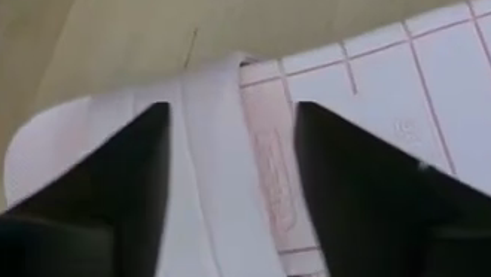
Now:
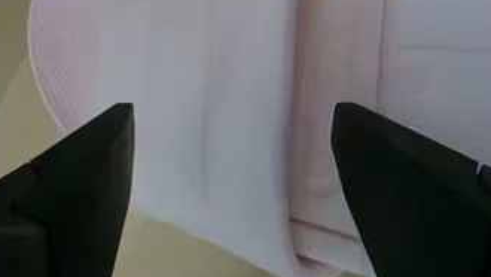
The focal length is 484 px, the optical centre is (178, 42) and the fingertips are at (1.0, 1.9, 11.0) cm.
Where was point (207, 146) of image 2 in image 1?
[210, 220]
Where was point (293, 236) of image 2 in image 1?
[283, 263]
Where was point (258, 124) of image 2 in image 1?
[242, 192]
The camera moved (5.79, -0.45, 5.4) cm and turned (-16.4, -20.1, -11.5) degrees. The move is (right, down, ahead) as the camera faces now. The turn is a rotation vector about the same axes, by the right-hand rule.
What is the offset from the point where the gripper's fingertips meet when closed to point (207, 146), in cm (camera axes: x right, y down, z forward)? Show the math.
In image 1: (210, 220)
Lens distortion: small
Corrected for the turn = (210, 220) rotated by (16.4, 20.1, 11.5) degrees = (360, 101)
Disparity in x = 360 - 207 = 153 px
Pixels from centre = 360 - 178 = 182 px
Depth = (focal length * move right - pixels from centre * move ahead) / disparity = (484 * 5.79 - 182 * 5.4) / 153 = (2802.36 - 982.8) / 153 = 1819.56 / 153 = 11.9 cm
Right of the camera = (x - centre x) * depth / focal length = (207 - 178) * 11.9 / 484 = 0.7 cm
Down from the camera = (y - centre y) * depth / focal length = (146 - 42) * 11.9 / 484 = 2.6 cm
Offset = (right, down, depth) - fingertips = (0.7, 2.6, 11.9) - (1.0, 1.9, 11.0) = (-0.3, 0.7, 0.9) cm
Between the fingers? maybe
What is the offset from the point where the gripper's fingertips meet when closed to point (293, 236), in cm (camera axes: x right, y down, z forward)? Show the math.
In image 1: (283, 263)
Lens distortion: small
Corrected for the turn = (283, 263) rotated by (16.4, 20.1, 11.5) degrees = (426, 162)
Disparity in x = 426 - 293 = 133 px
Pixels from centre = 426 - 178 = 248 px
Depth = (focal length * move right - pixels from centre * move ahead) / disparity = (484 * 5.79 - 248 * 5.4) / 133 = (2802.36 - 1339.2) / 133 = 1463.16 / 133 = 11.0 cm
Right of the camera = (x - centre x) * depth / focal length = (293 - 178) * 11.0 / 484 = 2.6 cm
Down from the camera = (y - centre y) * depth / focal length = (236 - 42) * 11.0 / 484 = 4.4 cm
Offset = (right, down, depth) - fingertips = (2.6, 4.4, 11.0) - (1.0, 1.9, 11.0) = (1.6, 2.5, 0.0) cm
Between the fingers? no
